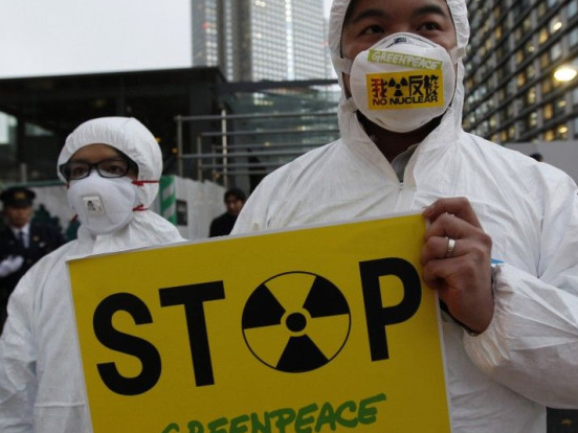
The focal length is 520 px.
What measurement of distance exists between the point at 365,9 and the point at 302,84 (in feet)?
26.9

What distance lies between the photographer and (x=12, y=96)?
1440 cm

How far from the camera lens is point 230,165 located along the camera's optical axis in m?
8.08

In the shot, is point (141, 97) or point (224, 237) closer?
point (224, 237)

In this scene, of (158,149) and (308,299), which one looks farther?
(158,149)

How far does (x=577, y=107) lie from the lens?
182 feet

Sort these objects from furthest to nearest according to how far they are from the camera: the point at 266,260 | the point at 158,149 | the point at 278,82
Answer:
1. the point at 278,82
2. the point at 158,149
3. the point at 266,260

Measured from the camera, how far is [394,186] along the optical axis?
1150mm

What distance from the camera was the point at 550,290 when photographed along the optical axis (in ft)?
2.93

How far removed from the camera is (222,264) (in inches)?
41.8

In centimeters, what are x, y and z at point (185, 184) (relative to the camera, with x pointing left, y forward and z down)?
(136, 698, -42)

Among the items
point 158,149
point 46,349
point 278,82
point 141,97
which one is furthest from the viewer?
point 141,97

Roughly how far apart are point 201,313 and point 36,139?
47.8 ft

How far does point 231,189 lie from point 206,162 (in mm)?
3311

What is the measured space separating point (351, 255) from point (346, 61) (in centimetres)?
52

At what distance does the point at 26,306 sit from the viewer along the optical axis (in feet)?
6.92

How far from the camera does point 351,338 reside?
40.2 inches

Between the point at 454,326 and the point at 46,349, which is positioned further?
the point at 46,349

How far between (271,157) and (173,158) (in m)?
1.79

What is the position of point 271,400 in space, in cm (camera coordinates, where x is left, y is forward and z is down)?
(3, 103, 37)

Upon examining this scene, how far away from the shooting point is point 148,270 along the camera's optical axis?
1085mm

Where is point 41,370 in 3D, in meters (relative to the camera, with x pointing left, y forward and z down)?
(0.94, 2.01, 0.59)

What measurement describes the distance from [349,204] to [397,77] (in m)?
0.29
